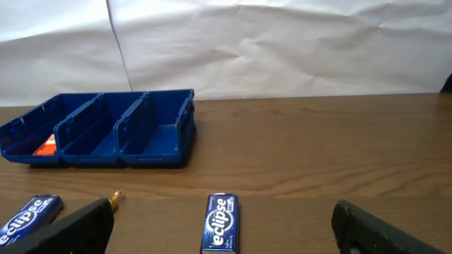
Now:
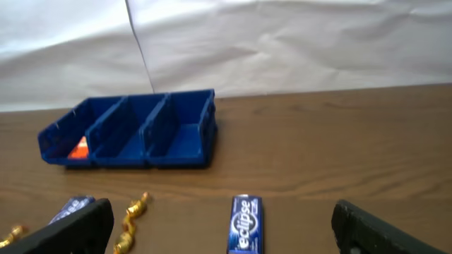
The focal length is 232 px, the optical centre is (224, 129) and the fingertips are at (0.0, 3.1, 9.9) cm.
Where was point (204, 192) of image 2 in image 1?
[180, 191]
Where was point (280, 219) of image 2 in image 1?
[256, 217]
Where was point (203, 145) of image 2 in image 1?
[180, 143]
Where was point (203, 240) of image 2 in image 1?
[176, 239]
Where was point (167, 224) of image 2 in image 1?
[139, 223]
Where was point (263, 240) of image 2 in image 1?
[238, 238]
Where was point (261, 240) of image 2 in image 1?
[236, 238]
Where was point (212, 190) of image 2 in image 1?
[188, 189]
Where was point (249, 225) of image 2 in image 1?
[224, 223]
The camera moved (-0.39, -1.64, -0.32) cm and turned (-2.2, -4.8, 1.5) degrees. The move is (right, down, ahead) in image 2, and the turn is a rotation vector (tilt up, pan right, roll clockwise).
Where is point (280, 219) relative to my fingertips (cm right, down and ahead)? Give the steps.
Match in image 1: (256, 217)
Lens distortion: small
With the camera's turn undone = (256, 217) rotated by (2.2, 4.8, -1.5) degrees = (278, 207)
Parallax in y = 207 - 219 = -12 px
Pixels from centre = 207 - 129 = 78 px
Depth = (focal length * move down - pixels from centre * move ahead) / parallax = (232 * (-1.64) - 78 * (-0.32)) / (-12) = (-380.48 - (-24.96)) / (-12) = -355.52 / (-12) = 29.6 cm
Right of the camera = (x - centre x) * depth / focal length = (280 - 224) * 29.6 / 232 = 7.1 cm
Down from the camera = (y - centre y) * depth / focal length = (219 - 129) * 29.6 / 232 = 11.5 cm
From the fingertips = (right, down, depth) - fingertips = (7.1, 11.5, 29.6) - (0.0, 3.1, 9.9) = (7.1, 8.4, 19.7) cm
Between the fingers? no
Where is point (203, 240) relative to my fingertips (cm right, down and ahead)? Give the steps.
Match in image 1: (176, 239)
Lens distortion: small
With the camera's turn undone = (176, 239) rotated by (2.2, 4.8, -1.5) degrees = (199, 228)
Parallax in y = 228 - 240 = -12 px
Pixels from centre = 228 - 129 = 99 px
Depth = (focal length * move down - pixels from centre * move ahead) / parallax = (232 * (-1.64) - 99 * (-0.32)) / (-12) = (-380.48 - (-31.68)) / (-12) = -348.8 / (-12) = 29.1 cm
Right of the camera = (x - centre x) * depth / focal length = (203 - 224) * 29.1 / 232 = -2.6 cm
Down from the camera = (y - centre y) * depth / focal length = (240 - 129) * 29.1 / 232 = 13.9 cm
From the fingertips = (right, down, depth) - fingertips = (-2.6, 13.9, 29.1) - (0.0, 3.1, 9.9) = (-2.6, 10.8, 19.2) cm
Between the fingers? no
